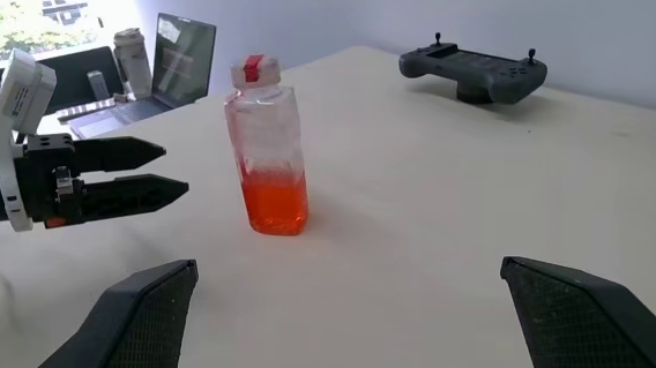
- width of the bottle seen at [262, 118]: 5.8 centimeters.
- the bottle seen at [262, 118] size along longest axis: 16.1 centimeters.
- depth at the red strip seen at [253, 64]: 36.3 centimeters.
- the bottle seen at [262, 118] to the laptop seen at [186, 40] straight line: 86.7 centimeters.
